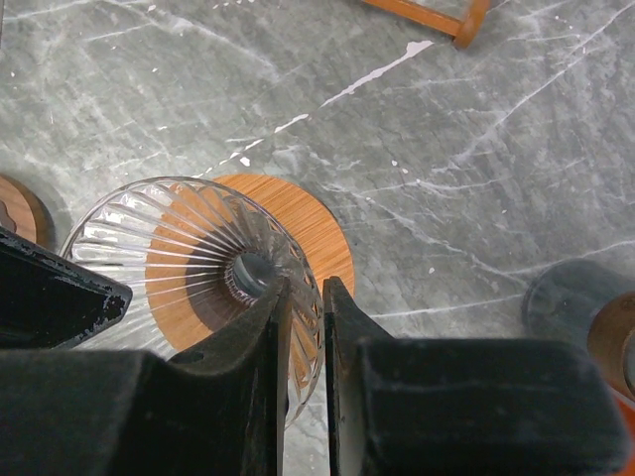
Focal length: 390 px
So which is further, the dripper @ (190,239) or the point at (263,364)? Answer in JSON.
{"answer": "dripper @ (190,239)"}

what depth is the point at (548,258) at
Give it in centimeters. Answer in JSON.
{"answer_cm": 31.9}

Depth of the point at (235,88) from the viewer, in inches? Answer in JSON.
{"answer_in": 12.5}

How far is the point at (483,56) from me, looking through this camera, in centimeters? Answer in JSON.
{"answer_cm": 30.7}

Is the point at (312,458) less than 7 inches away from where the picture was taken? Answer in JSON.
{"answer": false}

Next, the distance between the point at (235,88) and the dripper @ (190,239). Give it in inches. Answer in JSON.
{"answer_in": 7.3}

